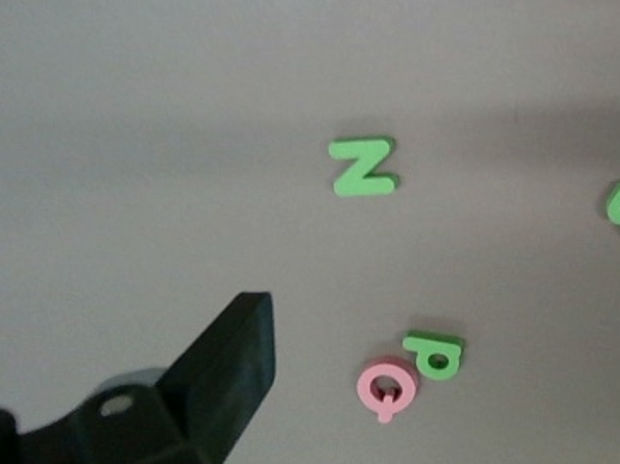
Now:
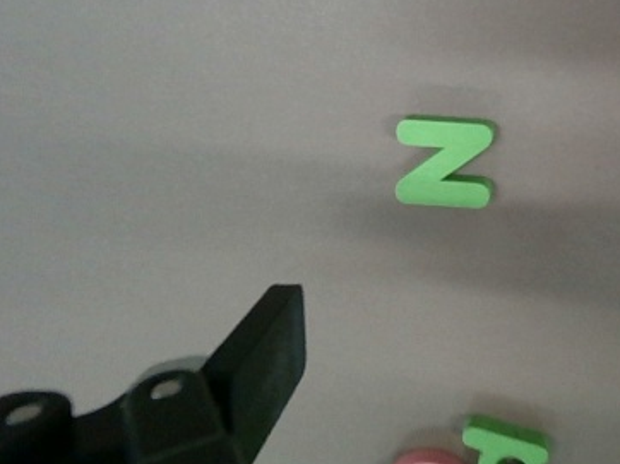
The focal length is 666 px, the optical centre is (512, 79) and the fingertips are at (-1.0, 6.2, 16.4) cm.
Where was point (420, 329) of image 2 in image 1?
[364, 277]
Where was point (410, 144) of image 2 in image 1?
[337, 158]
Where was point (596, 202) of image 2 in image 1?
[466, 180]
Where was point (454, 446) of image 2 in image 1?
[399, 351]
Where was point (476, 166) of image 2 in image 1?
[383, 167]
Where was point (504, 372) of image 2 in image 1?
[426, 299]
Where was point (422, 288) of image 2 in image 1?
[361, 250]
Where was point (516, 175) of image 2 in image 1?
[410, 169]
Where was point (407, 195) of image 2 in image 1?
[341, 191]
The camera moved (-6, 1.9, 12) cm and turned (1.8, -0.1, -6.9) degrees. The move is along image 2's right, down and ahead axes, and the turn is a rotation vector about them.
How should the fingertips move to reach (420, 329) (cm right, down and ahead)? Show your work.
Match in image 1: (364, 277)
Lens distortion: small
With the camera's turn undone = (364, 277) rotated by (-1.8, 0.1, 6.9) degrees = (340, 280)
Shift in x = 340 − 420 = -80 px
Pixels from centre = 340 − 512 = -172 px
Depth = (focal length × move right − pixels from centre × move ahead) / shift = (666 × (-6) − (-172) × 12) / (-80) = (-3996 − (-2064)) / (-80) = -1932 / (-80) = 24.1 cm
Right of the camera = (x − centre x) × depth / focal length = (420 − 512) × 24.1 / 666 = -3.3 cm
Down from the camera = (y − centre y) × depth / focal length = (329 − 79) × 24.1 / 666 = 9.0 cm
From the fingertips = (right, down, depth) − fingertips = (-3.3, 9.0, 24.1) − (-1.0, 6.2, 16.4) = (-2.3, 2.8, 7.7) cm
Would closing now pinch that exact spot? no
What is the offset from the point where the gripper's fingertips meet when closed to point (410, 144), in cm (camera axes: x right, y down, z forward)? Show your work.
Match in image 1: (337, 158)
Lens distortion: small
With the camera's turn undone = (337, 158) rotated by (-1.8, 0.1, 6.9) degrees = (328, 158)
Shift in x = 328 − 410 = -82 px
Pixels from centre = 328 − 512 = -184 px
Depth = (focal length × move right − pixels from centre × move ahead) / shift = (666 × (-6) − (-184) × 12) / (-82) = (-3996 − (-2208)) / (-82) = -1788 / (-82) = 21.8 cm
Right of the camera = (x − centre x) × depth / focal length = (410 − 512) × 21.8 / 666 = -3.3 cm
Down from the camera = (y − centre y) × depth / focal length = (144 − 79) × 21.8 / 666 = 2.1 cm
From the fingertips = (right, down, depth) − fingertips = (-3.3, 2.1, 21.8) − (-1.0, 6.2, 16.4) = (-2.3, -4.1, 5.4) cm
Would closing now pinch that exact spot? no
